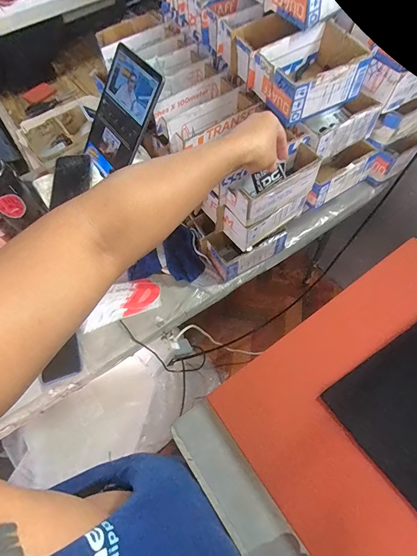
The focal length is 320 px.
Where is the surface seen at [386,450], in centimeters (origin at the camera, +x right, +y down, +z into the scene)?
(25.1, 24.3, 45.5)

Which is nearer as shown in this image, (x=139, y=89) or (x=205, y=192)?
(x=205, y=192)

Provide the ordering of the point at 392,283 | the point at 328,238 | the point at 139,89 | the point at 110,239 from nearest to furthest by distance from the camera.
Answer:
the point at 110,239, the point at 392,283, the point at 139,89, the point at 328,238

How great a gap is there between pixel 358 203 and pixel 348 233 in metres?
0.358

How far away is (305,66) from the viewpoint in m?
0.627

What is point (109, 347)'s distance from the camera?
2.185 feet

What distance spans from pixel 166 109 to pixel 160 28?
0.941ft

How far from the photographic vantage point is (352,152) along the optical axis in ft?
2.389

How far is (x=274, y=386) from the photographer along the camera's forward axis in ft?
1.568

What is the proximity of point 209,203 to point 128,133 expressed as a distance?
8.66 inches

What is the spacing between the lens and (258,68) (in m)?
0.564

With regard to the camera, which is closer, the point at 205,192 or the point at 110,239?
the point at 110,239

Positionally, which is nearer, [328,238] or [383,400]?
[383,400]

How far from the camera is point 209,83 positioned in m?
0.666

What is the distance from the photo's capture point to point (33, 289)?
8.61 inches

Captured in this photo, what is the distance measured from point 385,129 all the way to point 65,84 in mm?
1115

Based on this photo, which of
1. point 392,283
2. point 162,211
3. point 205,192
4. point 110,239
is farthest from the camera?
point 392,283

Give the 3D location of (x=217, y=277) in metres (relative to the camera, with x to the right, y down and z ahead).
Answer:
(0.019, 0.000, 0.721)

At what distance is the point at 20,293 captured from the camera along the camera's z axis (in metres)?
0.213

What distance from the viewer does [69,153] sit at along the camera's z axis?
0.795 metres

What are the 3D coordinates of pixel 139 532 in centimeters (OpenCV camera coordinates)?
(-4.9, 18.0, 22.8)

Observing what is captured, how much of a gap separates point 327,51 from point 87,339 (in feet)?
2.413

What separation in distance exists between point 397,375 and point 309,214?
423mm
